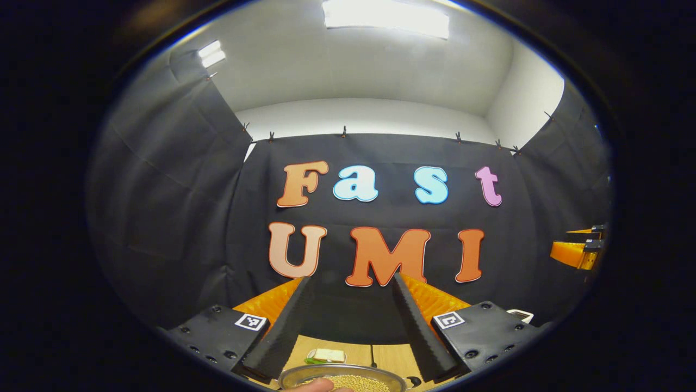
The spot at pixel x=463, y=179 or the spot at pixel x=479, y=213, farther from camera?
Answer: The more distant is the spot at pixel x=463, y=179.
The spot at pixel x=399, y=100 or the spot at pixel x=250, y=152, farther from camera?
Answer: The more distant is the spot at pixel x=399, y=100.
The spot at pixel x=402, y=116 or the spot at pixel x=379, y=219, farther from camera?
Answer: The more distant is the spot at pixel x=402, y=116.
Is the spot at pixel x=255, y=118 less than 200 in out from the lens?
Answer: yes
